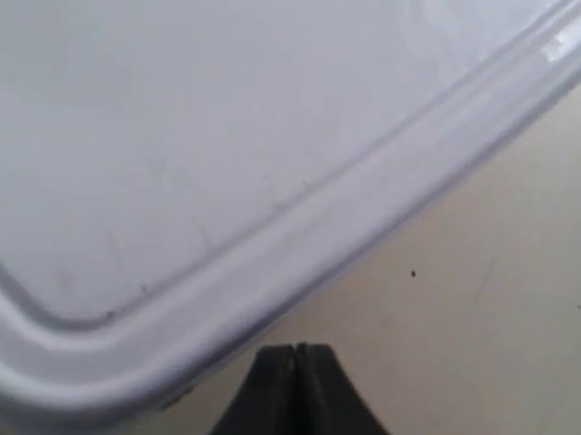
What's the z-distance of the spot at column 511, row 257 from the camera? Reply in plain English. Maybe 20.4 cm.
Find which of the spot at column 293, row 265 and the spot at column 469, row 412 lies farther from the camera. Reply in plain English. The spot at column 469, row 412 is further away.
What's the distance to the spot at column 4, row 404 from the camera position? Reply in plain English. 9.6 cm.
So how far away from us is the spot at column 447, row 318 in this picture? Reply in plain English. It's 19.4 cm away.
Need to know the nearer one: the spot at column 554, row 314 or the spot at column 317, row 369. Reply in plain English. The spot at column 317, row 369 is closest.
Give the 3D distance separating the spot at column 4, row 404 and the spot at column 554, row 314. Reply in plain English. Close to 16.5 cm.
